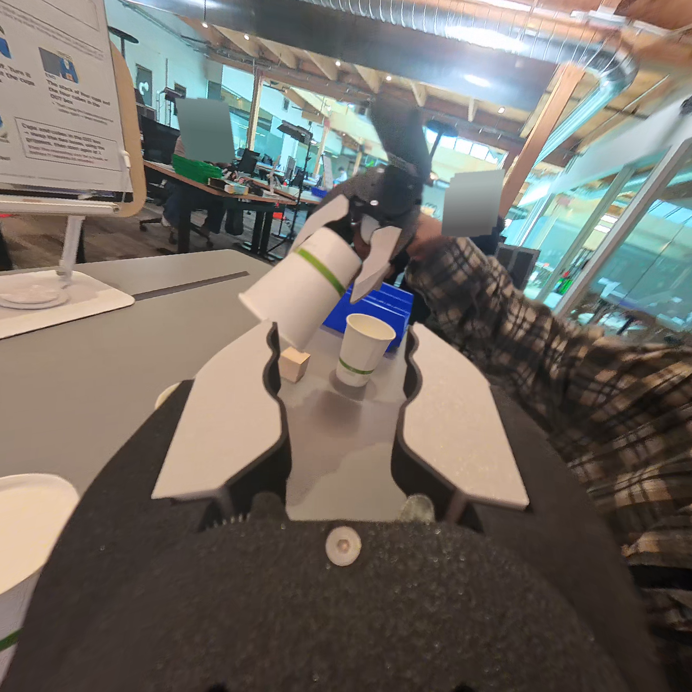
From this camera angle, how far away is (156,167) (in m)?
2.21

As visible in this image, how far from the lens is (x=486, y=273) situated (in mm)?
387

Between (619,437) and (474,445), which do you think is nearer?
(474,445)

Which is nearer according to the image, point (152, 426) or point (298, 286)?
point (152, 426)

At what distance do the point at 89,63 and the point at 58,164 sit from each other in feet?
0.48

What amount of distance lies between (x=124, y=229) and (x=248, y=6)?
365.8 centimetres

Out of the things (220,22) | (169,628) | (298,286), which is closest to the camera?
(169,628)

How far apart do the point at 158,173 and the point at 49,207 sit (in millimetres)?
3064

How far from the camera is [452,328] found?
42.8 centimetres

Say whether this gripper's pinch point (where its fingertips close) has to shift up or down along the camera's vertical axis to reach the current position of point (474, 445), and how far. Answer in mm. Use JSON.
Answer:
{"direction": "down", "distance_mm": 34}

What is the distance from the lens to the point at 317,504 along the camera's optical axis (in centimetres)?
31.6

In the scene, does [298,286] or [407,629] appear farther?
[298,286]

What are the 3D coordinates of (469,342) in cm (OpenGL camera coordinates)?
(18.2, 0.6, -43.0)

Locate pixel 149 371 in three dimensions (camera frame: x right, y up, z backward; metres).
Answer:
(-0.273, -0.036, -0.402)

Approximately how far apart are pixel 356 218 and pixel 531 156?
4138 millimetres

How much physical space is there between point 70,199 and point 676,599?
78.5cm

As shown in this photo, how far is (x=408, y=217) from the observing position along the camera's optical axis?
30.5cm

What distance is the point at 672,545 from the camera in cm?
24.7

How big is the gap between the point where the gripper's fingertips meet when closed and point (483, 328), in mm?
328

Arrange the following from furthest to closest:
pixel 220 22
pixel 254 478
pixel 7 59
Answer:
pixel 220 22, pixel 7 59, pixel 254 478

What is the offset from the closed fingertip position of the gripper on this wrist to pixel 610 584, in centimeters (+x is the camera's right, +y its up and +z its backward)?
(4.5, -5.0, 9.5)

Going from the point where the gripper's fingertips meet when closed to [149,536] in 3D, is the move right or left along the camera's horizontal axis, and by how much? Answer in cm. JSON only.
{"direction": "left", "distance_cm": 3.5}

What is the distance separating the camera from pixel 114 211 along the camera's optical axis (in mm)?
462

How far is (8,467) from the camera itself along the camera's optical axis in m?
0.26

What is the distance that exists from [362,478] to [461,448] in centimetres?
32.4

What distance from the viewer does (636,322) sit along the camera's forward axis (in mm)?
2807

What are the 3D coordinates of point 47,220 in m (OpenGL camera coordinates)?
(-2.558, 1.076, -2.487)
